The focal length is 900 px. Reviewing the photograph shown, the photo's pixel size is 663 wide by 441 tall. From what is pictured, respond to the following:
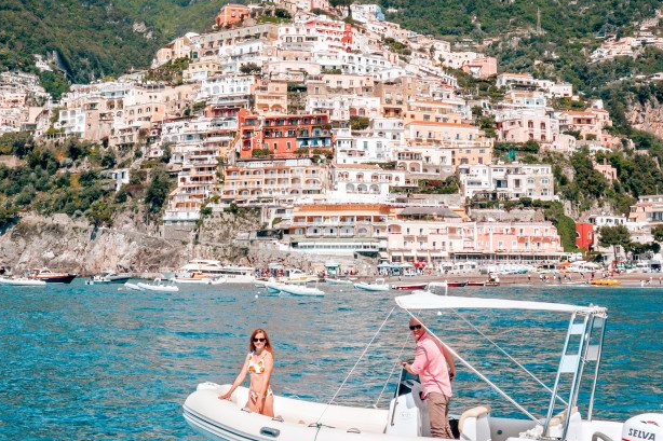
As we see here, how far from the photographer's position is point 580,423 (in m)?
13.2

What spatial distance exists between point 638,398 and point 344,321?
74.0 feet

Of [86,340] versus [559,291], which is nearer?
[86,340]

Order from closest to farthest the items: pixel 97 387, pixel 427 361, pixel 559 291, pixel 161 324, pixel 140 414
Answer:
pixel 427 361 → pixel 140 414 → pixel 97 387 → pixel 161 324 → pixel 559 291

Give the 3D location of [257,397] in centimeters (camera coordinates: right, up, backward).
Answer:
(-122, -288, -1484)

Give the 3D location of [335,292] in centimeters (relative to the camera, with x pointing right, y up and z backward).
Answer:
(22, -548, -6901)

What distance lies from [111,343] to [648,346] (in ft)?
62.2

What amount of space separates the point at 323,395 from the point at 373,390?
5.06ft

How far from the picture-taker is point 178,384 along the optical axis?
23.3 metres

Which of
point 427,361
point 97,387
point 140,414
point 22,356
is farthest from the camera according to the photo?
point 22,356

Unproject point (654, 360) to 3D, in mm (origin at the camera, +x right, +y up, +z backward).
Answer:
(9862, -4280, -28602)

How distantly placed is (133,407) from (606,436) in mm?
11029

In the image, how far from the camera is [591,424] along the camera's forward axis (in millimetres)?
13314

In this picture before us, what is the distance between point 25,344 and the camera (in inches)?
1283

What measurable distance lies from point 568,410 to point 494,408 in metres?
6.64

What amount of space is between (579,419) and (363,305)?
1654 inches

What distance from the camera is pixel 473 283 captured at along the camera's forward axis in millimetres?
76923

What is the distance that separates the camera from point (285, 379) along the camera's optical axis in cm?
2407

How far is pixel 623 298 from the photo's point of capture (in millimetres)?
61065

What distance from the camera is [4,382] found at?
23837mm

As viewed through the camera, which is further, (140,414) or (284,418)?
(140,414)

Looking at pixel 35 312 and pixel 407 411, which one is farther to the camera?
pixel 35 312

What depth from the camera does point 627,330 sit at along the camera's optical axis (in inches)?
1496
